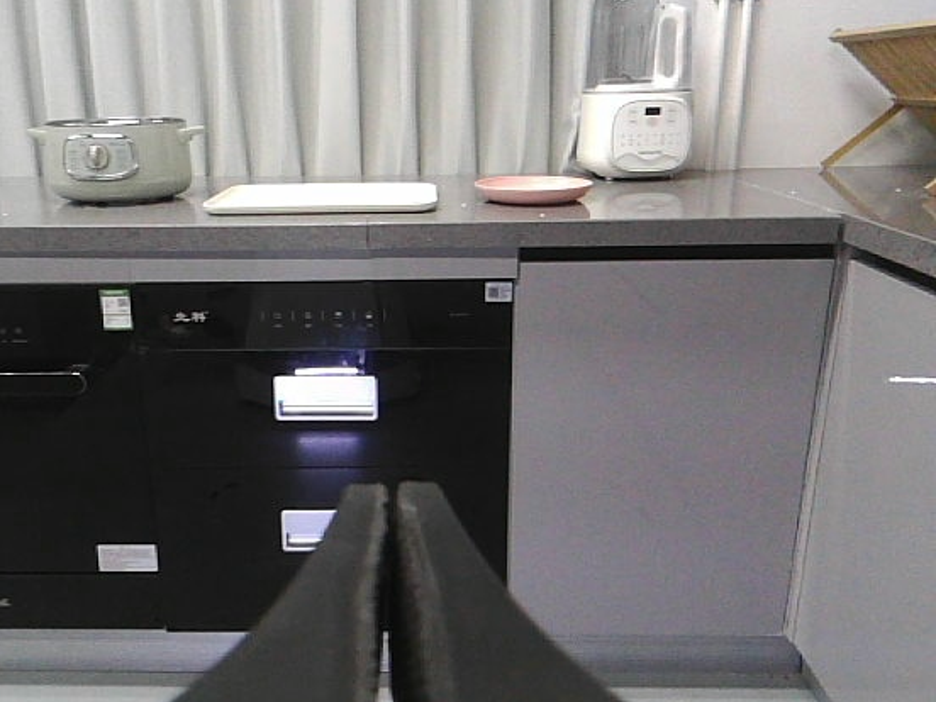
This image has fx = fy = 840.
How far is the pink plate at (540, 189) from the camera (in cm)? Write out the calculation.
Physical span ≈ 16.7 cm
Endpoints: (480, 189), (585, 189)
Span in the image = 585 - 480 = 105 px
Depth = focal length · physical span / span in the image = 840 · 16.7 / 105 = 133.6 cm
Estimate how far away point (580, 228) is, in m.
1.214
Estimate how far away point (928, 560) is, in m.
1.015
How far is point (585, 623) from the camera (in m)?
1.434
